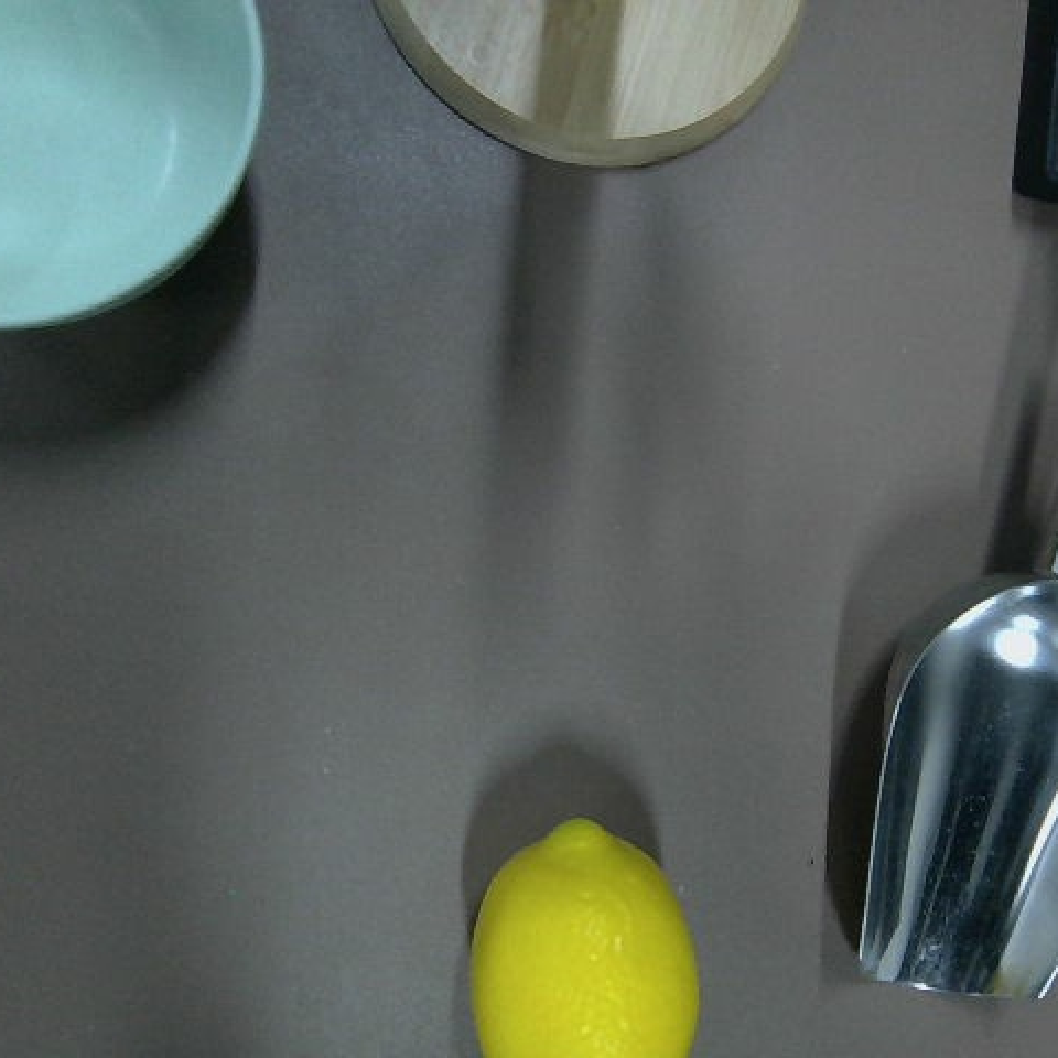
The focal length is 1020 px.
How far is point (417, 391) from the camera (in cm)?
32.3
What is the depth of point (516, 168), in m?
0.331
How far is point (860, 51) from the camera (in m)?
0.357
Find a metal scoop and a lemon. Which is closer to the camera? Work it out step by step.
Metal scoop: pixel (1034, 684), depth ≈ 32.5 cm
Lemon: pixel (583, 946), depth ≈ 26.8 cm
Comparison: 26.8 < 32.5
Closer: lemon
